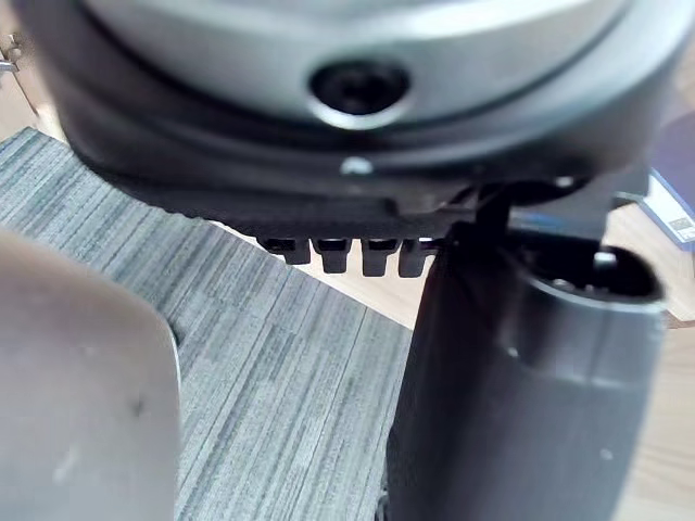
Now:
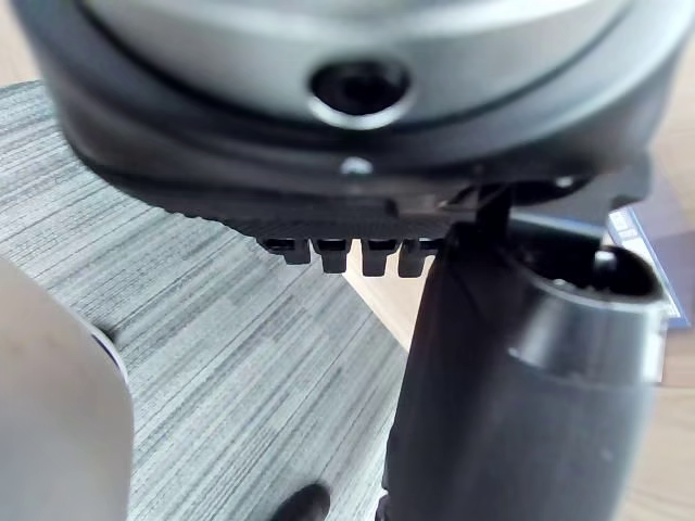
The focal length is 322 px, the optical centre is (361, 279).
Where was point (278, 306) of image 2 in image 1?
[263, 343]
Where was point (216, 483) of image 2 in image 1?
out of view
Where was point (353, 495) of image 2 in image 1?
hidden
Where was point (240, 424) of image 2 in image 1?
[265, 477]
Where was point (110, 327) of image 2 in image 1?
hidden
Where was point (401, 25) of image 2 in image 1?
moved
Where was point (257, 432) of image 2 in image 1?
[286, 477]
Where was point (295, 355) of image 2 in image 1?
[299, 385]
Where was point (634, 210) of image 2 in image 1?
hidden
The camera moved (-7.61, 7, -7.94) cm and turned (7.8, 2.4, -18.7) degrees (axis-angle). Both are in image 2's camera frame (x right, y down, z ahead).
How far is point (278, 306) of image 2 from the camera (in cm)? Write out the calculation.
Same point in image 1: (263, 343)
Lens distortion: small
Corrected for the turn = (263, 343) rotated by (-7.8, -2.4, 18.7) degrees = (222, 351)
Shift in x = 222 - 278 = -56 px
Pixels from centre = 222 - 361 = -139 px
Depth = (focal length · move right - pixels from centre · move ahead) / shift = (322 · (-7.61) - (-139) · (-7.94)) / (-56) = (-2450.42 - 1103.66) / (-56) = -3554.08 / (-56) = 63.5 cm
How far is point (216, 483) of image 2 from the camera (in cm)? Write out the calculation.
Same point in image 1: out of view, so can't triangulate
Estimated depth ≈ 51.9 cm
